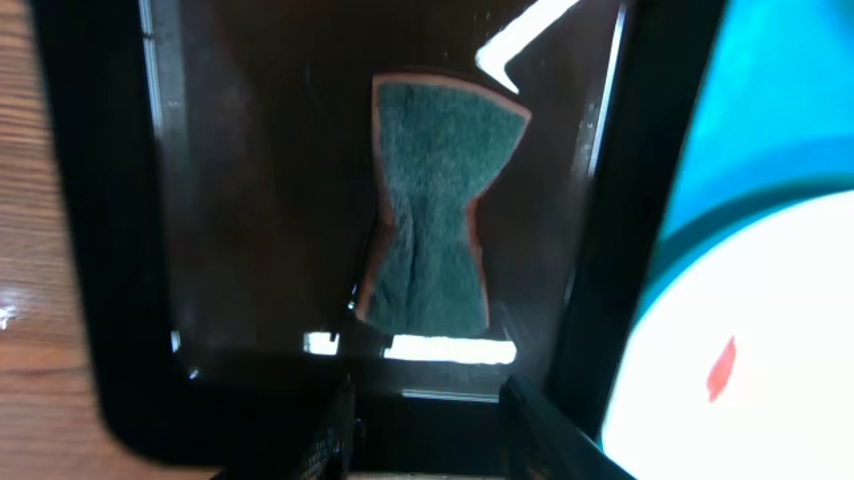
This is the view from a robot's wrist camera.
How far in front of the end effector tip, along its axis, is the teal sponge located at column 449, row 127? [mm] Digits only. 68
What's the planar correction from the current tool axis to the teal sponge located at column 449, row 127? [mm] right by 7, then up by 44
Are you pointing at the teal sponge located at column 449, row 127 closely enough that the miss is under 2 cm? No
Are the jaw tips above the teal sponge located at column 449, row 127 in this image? No
